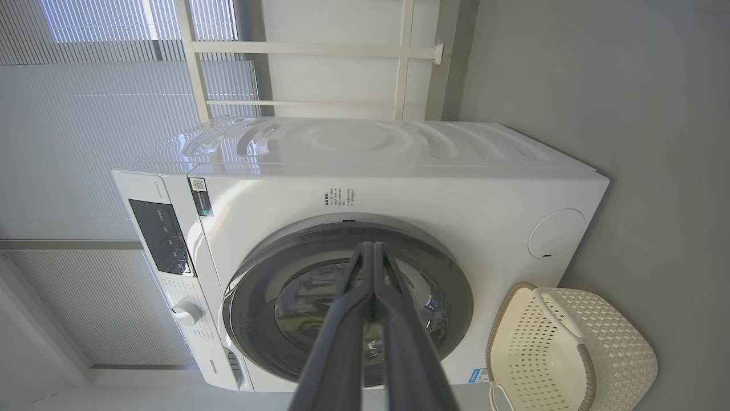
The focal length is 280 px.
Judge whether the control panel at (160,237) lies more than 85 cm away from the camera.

Nope

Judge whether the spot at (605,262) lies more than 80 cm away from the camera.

Nope

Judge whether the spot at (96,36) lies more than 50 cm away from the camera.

Yep

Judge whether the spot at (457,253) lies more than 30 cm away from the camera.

Yep

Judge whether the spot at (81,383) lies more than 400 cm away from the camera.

Nope

